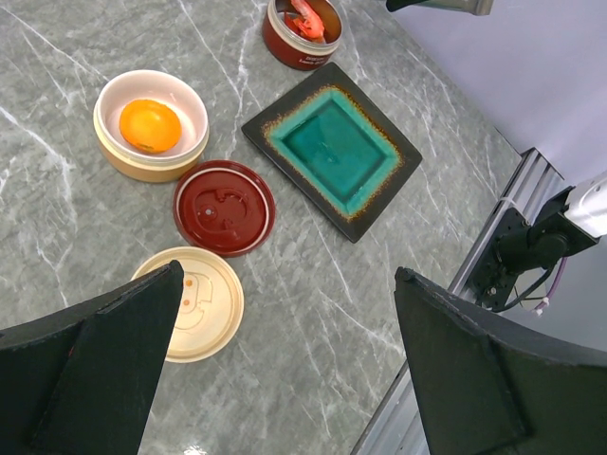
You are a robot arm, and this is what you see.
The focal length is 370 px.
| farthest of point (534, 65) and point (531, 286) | point (534, 65) |
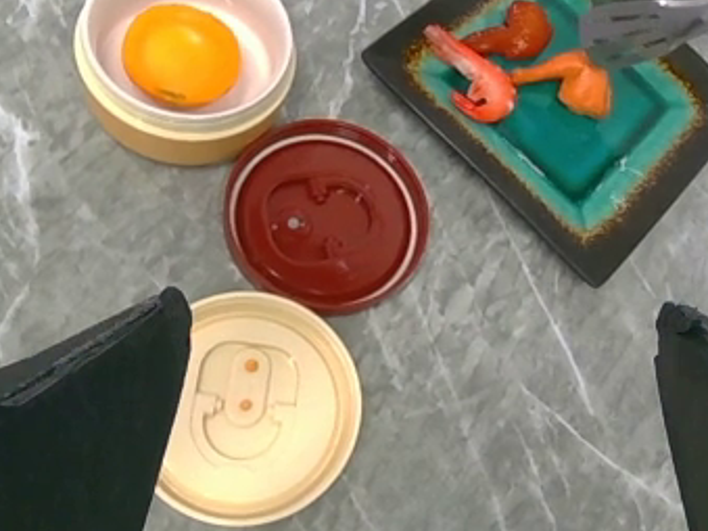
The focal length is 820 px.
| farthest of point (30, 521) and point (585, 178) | point (585, 178) |
